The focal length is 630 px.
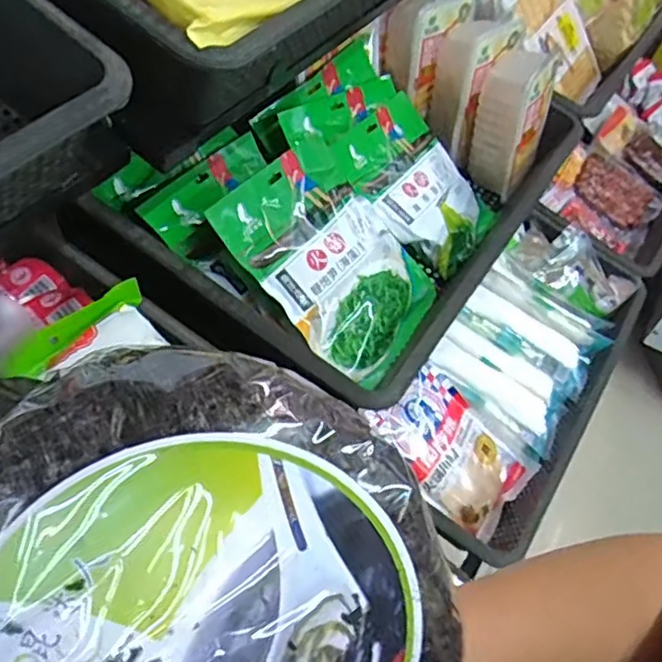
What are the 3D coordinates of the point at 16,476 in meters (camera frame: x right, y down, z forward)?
(-0.084, 0.039, 0.169)

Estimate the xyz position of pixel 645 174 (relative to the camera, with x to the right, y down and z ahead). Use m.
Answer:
(0.630, -0.315, 1.267)

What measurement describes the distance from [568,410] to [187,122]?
0.685 m

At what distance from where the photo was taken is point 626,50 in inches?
38.83

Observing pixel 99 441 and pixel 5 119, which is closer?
pixel 99 441

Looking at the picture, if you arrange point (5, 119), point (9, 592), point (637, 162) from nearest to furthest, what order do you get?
1. point (9, 592)
2. point (5, 119)
3. point (637, 162)

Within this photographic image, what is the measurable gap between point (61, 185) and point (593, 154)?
1096mm

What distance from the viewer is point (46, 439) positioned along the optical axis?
6.75 inches

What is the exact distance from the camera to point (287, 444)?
7.47 inches

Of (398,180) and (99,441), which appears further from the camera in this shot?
(398,180)

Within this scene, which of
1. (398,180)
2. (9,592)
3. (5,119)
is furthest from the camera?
(398,180)

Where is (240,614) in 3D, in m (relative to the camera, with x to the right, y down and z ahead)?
(-0.027, 0.084, 0.187)

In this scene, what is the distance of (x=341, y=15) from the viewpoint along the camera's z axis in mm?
618

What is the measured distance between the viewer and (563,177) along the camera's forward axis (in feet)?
4.060

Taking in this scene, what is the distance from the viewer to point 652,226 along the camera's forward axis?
1.226 meters

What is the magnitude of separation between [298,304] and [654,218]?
0.930m

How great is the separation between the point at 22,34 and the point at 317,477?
0.421 m

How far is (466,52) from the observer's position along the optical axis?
0.795m

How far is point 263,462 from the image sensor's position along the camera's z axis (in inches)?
7.33

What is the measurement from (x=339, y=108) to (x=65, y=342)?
45.6cm

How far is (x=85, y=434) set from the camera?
0.573 ft

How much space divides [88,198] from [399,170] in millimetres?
368

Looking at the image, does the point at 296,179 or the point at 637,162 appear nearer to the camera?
the point at 296,179
